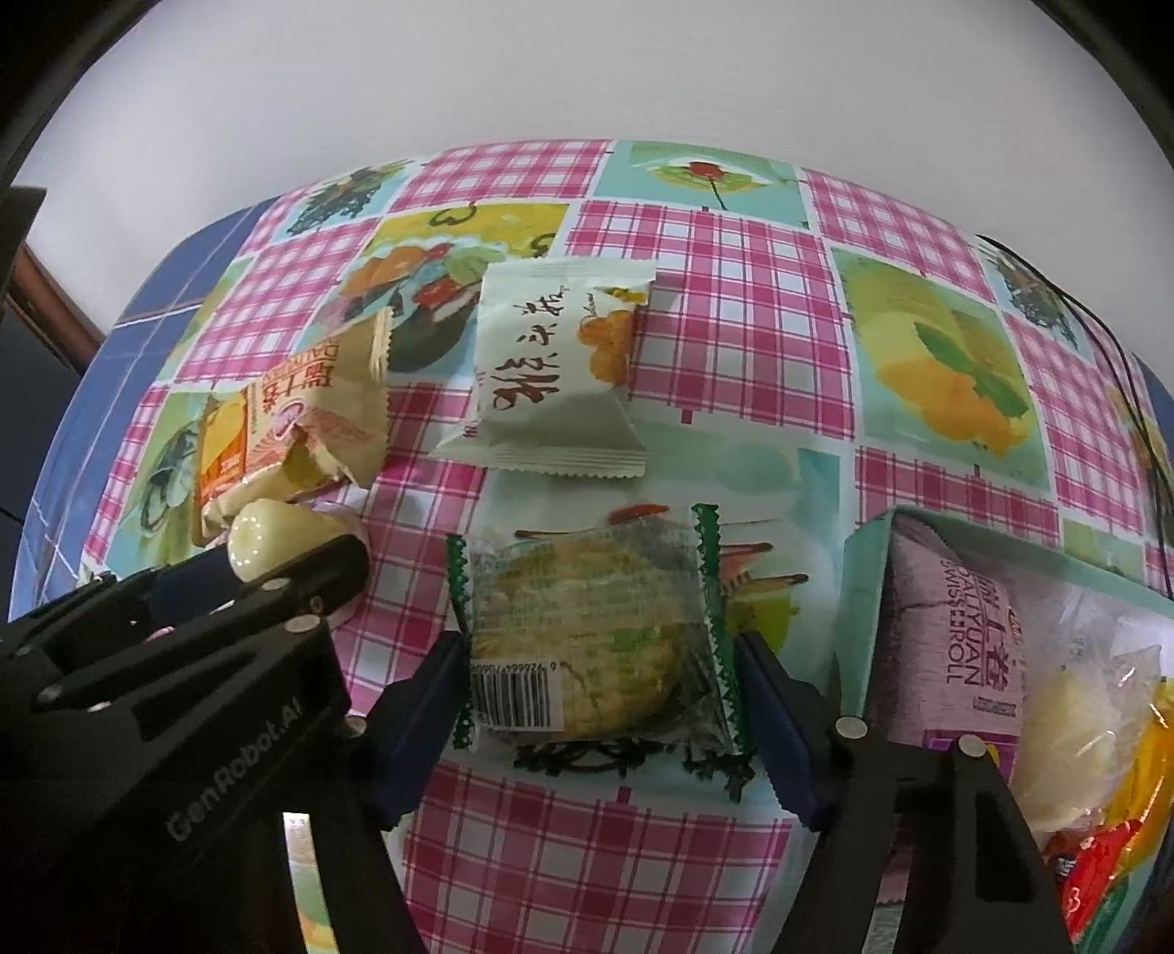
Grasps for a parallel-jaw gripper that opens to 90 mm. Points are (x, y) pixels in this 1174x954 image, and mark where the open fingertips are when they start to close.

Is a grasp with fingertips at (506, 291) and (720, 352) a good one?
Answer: No

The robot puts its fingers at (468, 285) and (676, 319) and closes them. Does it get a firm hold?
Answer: Yes

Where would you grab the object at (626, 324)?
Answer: [[450, 361], [666, 364]]

